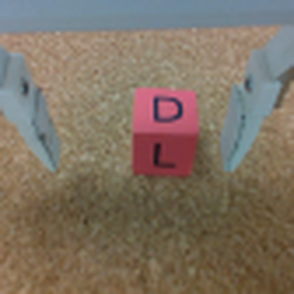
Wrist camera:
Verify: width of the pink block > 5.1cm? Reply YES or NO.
NO
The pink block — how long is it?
around 4.6cm
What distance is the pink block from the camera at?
I'd say 18.6cm.
